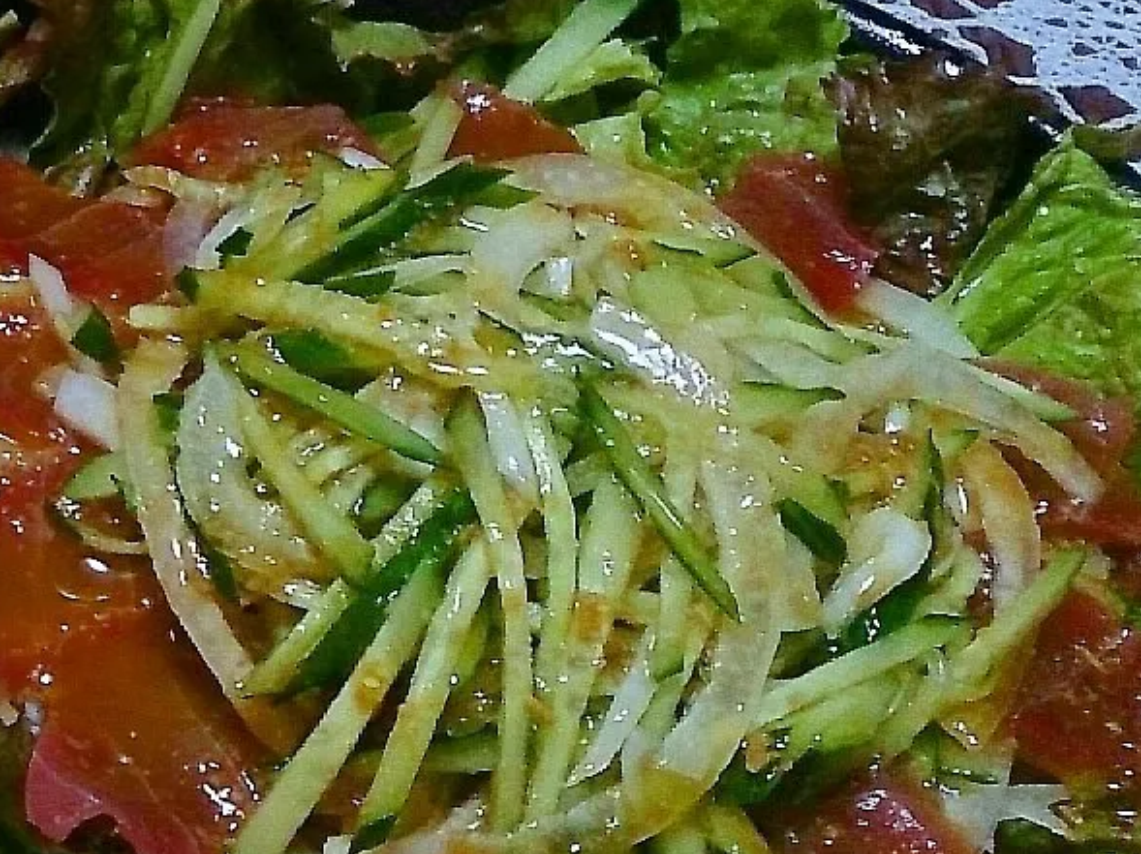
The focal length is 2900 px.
the spot at <1062, 0> vs the sliced onion at pixel <169, 518>, which is further away
Answer in a sentence.
Comparing how far the spot at <1062, 0> and the sliced onion at pixel <169, 518> are from the camera, the farther is the spot at <1062, 0>.
which one is more distant the raw tuna slice at pixel <57, 661> or the spot at <700, 53>
Answer in a sentence.
Between the raw tuna slice at pixel <57, 661> and the spot at <700, 53>, the one lying at greater depth is the spot at <700, 53>.
Say the depth of the spot at <684, 523>. Answer in a sentence.
Relative to the camera, the spot at <684, 523> sits at a depth of 42.4cm.
